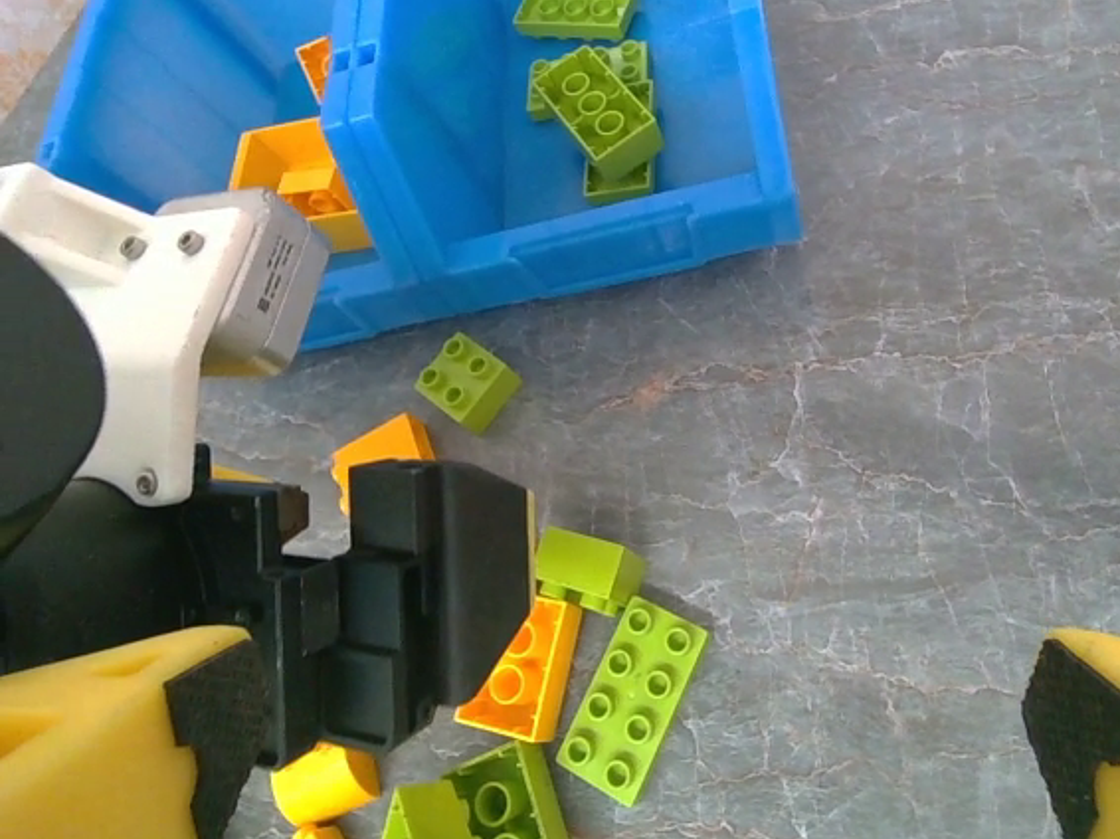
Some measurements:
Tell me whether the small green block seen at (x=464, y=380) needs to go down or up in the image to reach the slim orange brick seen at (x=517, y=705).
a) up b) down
b
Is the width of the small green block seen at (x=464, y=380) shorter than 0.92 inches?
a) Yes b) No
b
